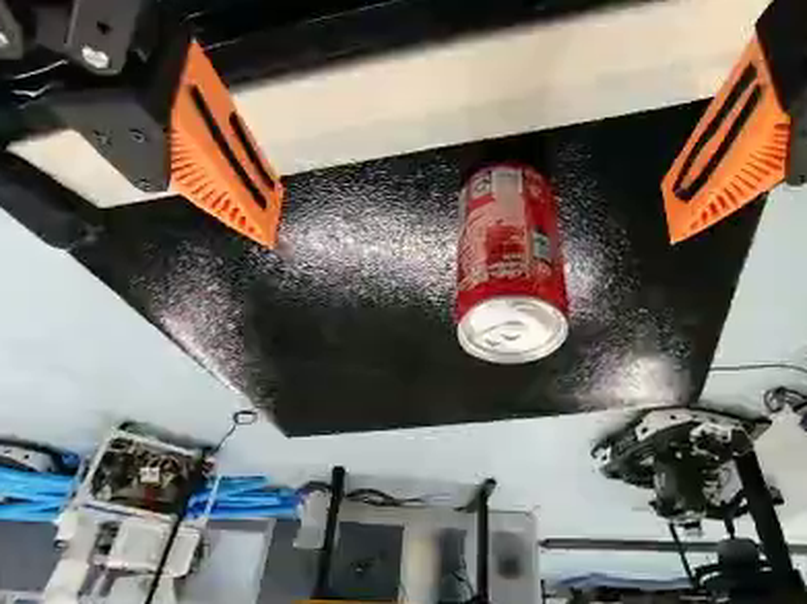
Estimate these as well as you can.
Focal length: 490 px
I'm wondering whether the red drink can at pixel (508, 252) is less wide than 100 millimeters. yep
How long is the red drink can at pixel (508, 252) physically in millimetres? around 112 millimeters
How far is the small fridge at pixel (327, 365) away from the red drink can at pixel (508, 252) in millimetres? around 279 millimeters
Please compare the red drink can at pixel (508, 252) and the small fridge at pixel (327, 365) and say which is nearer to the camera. the red drink can
